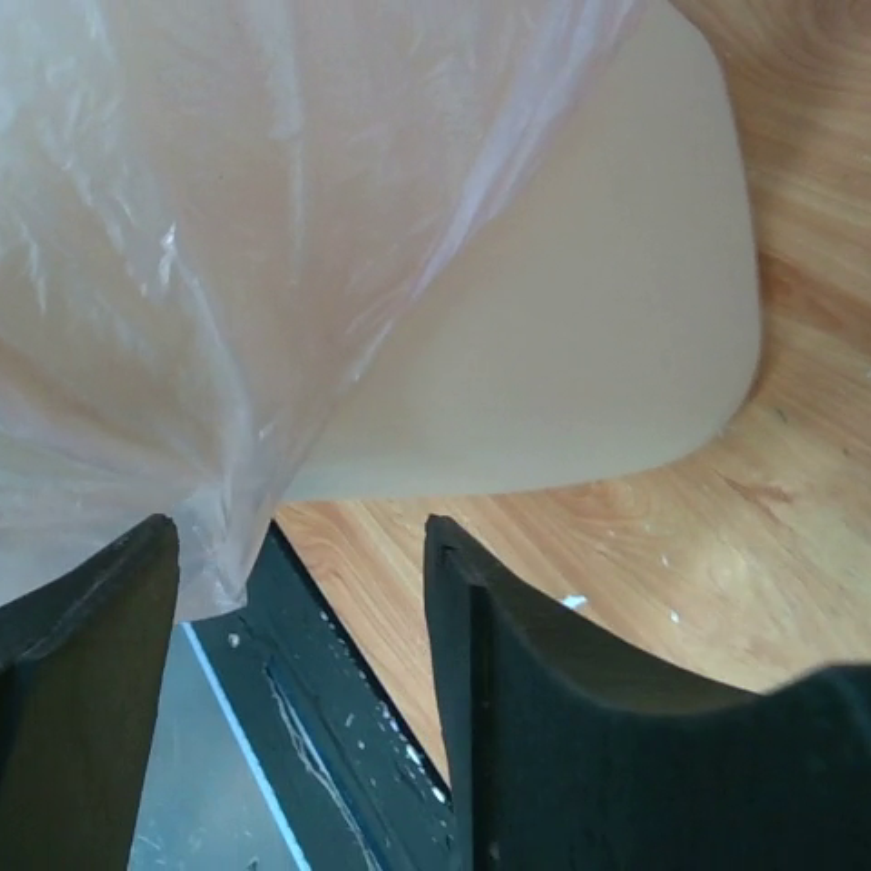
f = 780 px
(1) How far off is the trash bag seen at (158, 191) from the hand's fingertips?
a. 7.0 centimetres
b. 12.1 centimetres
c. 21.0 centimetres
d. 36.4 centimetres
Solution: a
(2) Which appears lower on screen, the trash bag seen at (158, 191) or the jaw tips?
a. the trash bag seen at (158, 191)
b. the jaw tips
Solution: b
